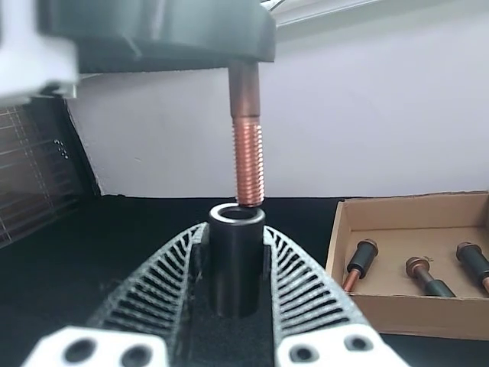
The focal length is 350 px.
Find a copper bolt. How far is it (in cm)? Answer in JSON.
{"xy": [243, 73], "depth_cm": 12.1}
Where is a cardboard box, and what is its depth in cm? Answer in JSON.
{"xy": [425, 225], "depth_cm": 37.3}
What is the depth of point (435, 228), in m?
0.371
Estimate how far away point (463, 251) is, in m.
0.310
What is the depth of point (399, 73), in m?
0.398
